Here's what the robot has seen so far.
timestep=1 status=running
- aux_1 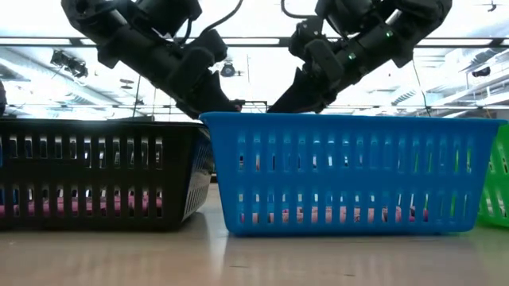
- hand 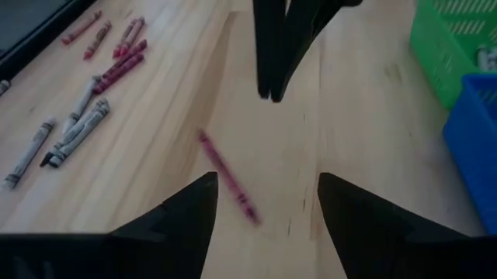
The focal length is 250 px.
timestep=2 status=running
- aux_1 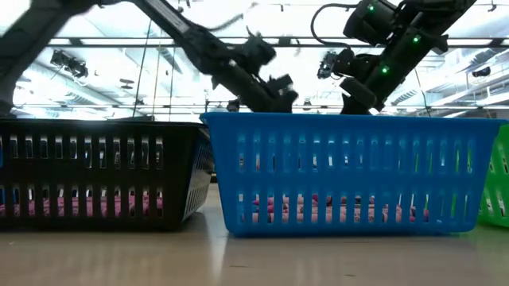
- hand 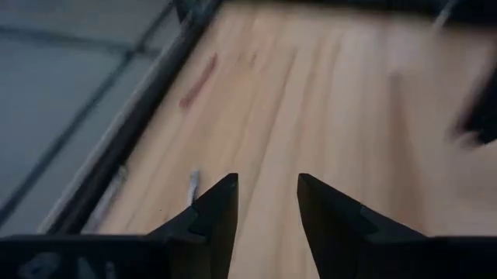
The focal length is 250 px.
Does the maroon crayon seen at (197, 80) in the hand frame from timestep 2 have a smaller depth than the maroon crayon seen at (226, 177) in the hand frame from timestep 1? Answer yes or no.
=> no
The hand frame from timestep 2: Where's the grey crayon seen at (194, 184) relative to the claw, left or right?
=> left
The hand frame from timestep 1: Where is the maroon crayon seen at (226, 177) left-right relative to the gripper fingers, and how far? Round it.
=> 3 cm to the left
